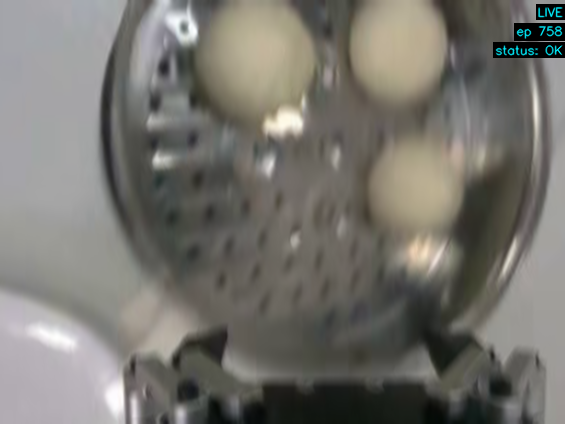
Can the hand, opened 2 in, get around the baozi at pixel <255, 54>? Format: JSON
{"value": false}
